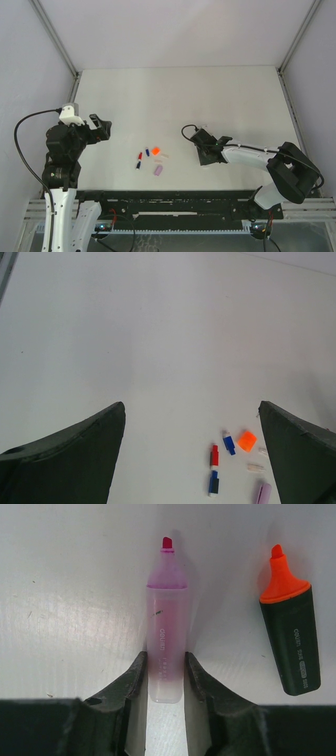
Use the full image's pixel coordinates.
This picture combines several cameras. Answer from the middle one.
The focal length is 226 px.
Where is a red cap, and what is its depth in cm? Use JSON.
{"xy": [214, 456], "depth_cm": 39.3}
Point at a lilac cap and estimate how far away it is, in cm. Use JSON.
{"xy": [263, 494], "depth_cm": 39.8}
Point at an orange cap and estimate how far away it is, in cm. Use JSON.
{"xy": [247, 440], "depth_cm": 42.4}
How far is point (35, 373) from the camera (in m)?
0.37
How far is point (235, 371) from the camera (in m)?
0.48
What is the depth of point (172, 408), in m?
0.41
